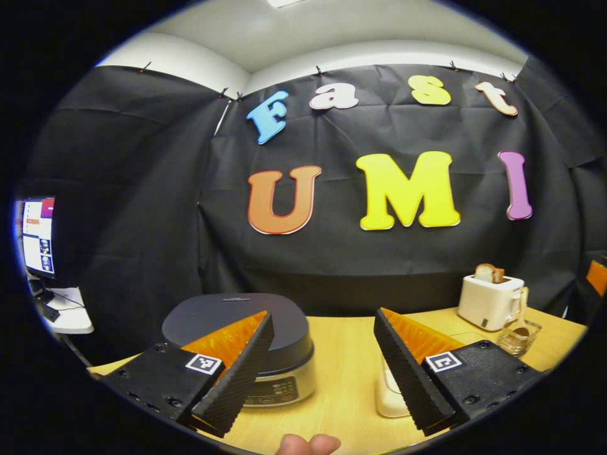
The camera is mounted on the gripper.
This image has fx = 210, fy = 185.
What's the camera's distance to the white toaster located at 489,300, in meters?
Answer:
0.320 meters.
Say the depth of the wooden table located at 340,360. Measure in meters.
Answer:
0.361 meters.
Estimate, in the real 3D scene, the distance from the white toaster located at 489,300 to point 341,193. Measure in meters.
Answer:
0.623 meters.
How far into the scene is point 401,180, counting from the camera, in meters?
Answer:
0.594 meters.
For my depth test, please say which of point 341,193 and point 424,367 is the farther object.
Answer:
Point 341,193.
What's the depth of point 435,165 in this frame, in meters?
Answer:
0.547 meters.
